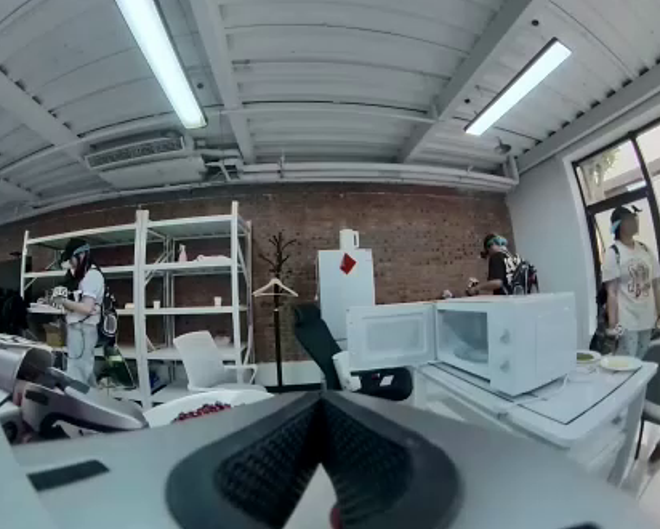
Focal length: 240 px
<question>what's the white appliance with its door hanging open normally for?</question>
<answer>heating up food</answer>
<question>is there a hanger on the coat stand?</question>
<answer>yes, there is one</answer>
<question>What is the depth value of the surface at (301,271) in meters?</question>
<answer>About 2.60 m.</answer>
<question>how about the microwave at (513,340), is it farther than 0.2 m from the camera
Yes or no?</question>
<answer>Yes.</answer>
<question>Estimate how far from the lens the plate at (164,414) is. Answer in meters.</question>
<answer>About 0.17 m.</answer>
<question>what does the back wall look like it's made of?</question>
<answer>The back wall looks like it's made of brick.</answer>
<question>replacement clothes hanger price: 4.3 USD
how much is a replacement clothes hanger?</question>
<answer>4.3 USD</answer>
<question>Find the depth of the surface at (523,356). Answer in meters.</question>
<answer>About 0.45 m.</answer>
